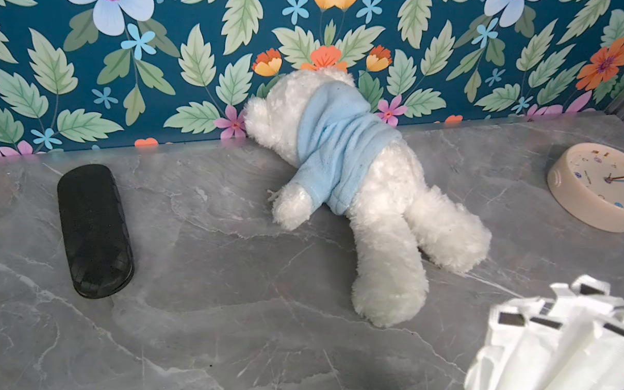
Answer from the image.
For this photo, is pixel x=302, y=3 or pixel x=594, y=218 closer to the camera?
pixel x=302, y=3
For this photo, is pixel x=91, y=262 or pixel x=441, y=292 closer to the camera?
pixel x=91, y=262
For this photo, is pixel x=335, y=94 or pixel x=405, y=67 closer to the camera?
pixel x=335, y=94
i need the depth for pixel x=420, y=209
Measure in cm. Just the number.
40.1
How far is pixel x=335, y=94 to pixel x=594, y=218? Measure in cm. Just the number.
38.9
